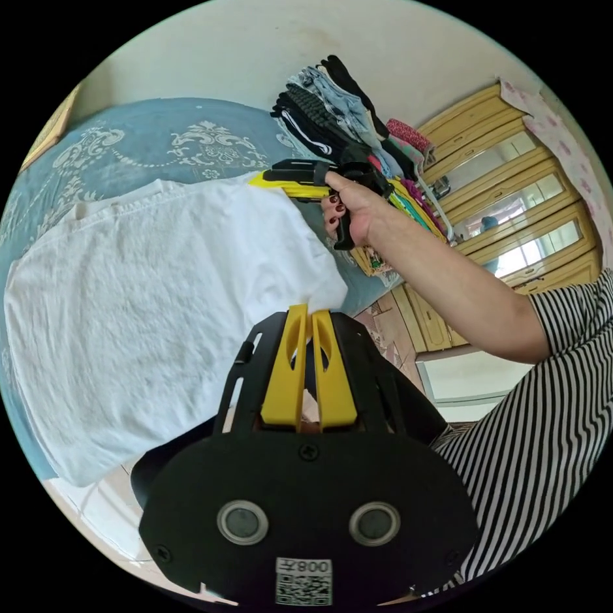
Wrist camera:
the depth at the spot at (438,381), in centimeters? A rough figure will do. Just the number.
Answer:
189
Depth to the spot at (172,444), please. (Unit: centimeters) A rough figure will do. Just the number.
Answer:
19
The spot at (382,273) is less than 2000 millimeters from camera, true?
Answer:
Yes
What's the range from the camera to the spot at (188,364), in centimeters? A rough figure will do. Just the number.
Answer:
26
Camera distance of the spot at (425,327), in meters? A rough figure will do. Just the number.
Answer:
2.01
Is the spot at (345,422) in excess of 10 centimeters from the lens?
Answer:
No
